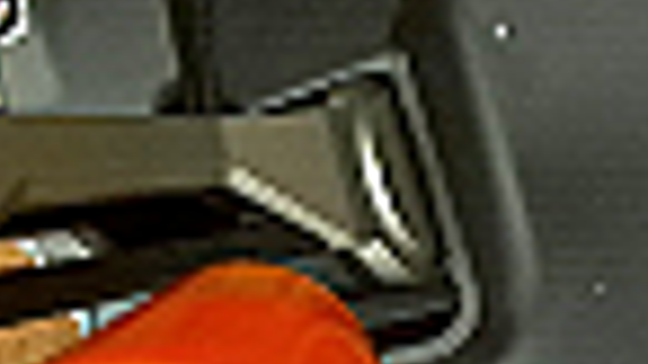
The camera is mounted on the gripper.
what is distance of pixel (590, 261) to the camera
44.1 centimeters
Estimate depth: pixel (208, 306).
15.6 centimeters
How far is pixel (501, 75) from where the picture was taken?
46.6 centimeters
